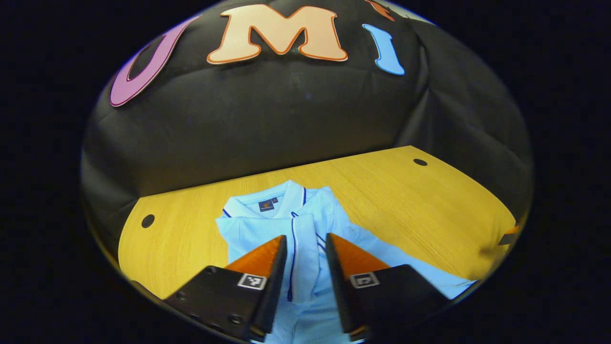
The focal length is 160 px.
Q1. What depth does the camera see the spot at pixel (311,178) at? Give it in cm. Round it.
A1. Roughly 38 cm.

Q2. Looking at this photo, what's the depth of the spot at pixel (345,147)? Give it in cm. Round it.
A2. Roughly 45 cm.

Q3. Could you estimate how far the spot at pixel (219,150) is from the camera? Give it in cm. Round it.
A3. Roughly 33 cm.

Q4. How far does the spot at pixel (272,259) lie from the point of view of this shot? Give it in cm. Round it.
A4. Roughly 10 cm.

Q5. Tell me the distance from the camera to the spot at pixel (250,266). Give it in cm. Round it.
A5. Roughly 8 cm.

